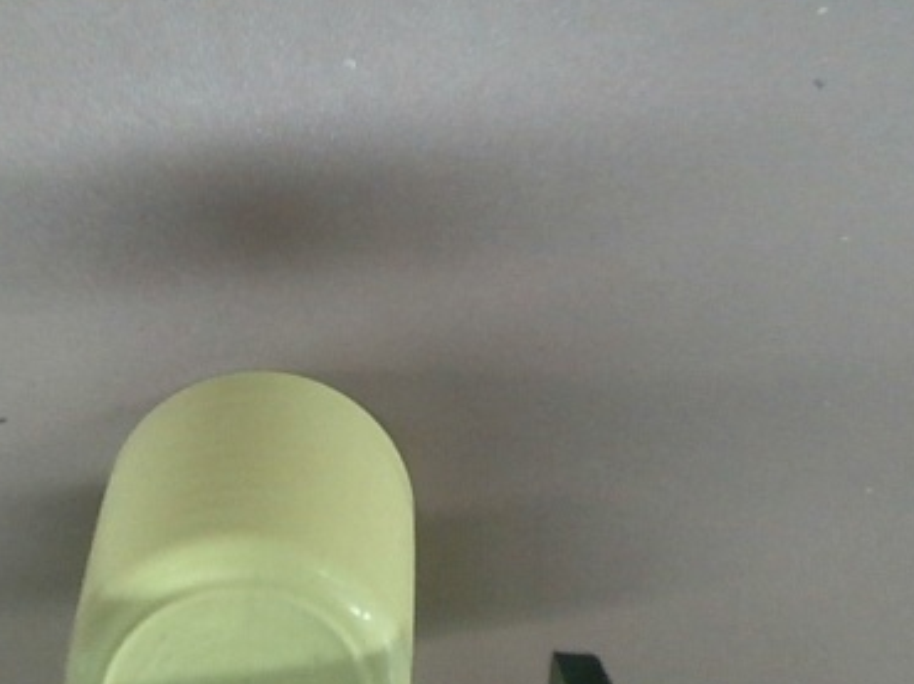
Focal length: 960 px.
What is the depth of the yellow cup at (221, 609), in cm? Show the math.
Real size ≈ 5.5 cm
Edges: (80, 604), (411, 617)
Size in pixels = sqrt((411 - 80)^2 + (617 - 604)^2) = 331 px
Depth = focal length * real size / size in pixels = 960 * 5.5 / 331 = 16.0 cm
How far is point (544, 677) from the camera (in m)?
0.245
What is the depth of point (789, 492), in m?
0.240
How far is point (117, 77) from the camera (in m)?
0.216
